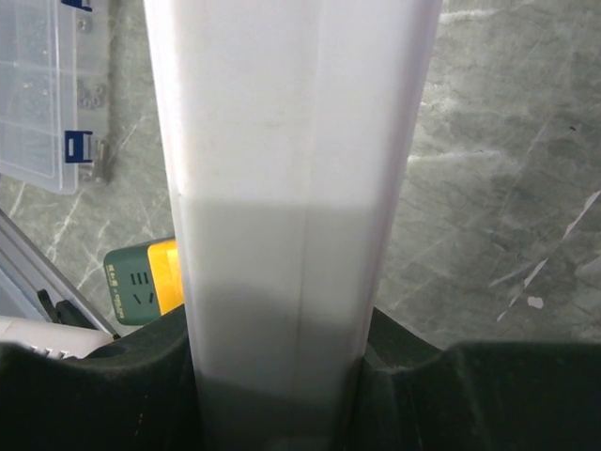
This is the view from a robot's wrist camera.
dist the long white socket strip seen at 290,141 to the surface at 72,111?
338 millimeters
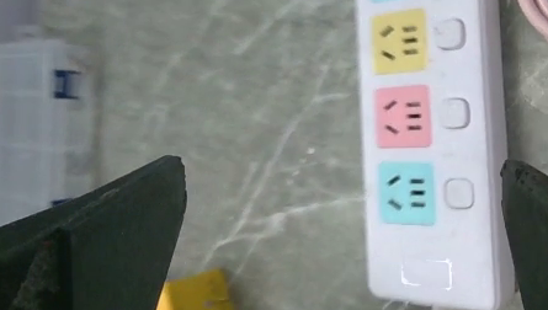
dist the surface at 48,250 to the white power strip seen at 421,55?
228 millimeters
